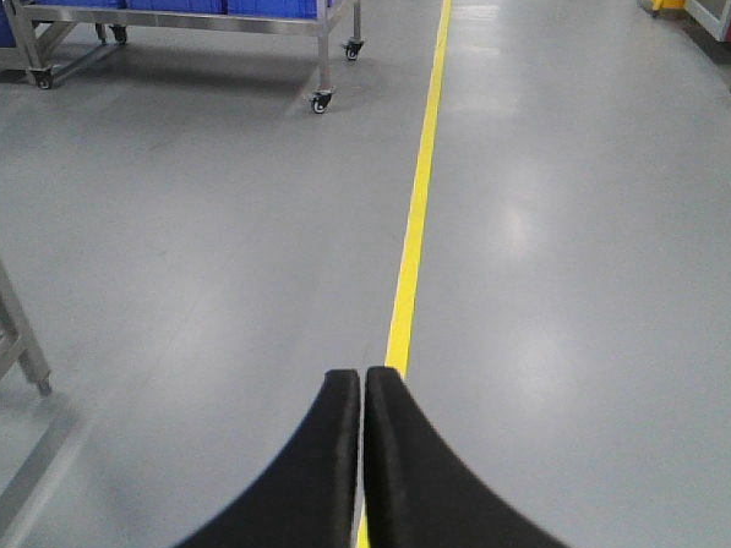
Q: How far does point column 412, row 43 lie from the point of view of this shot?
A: Around 139.6 inches.
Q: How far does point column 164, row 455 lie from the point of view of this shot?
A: Around 50.5 inches.
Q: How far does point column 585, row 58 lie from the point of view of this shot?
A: Around 131.8 inches.
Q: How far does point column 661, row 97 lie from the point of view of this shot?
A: Around 114.4 inches.
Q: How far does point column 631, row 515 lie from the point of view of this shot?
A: Around 46.9 inches.
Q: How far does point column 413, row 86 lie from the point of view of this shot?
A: Around 118.4 inches.
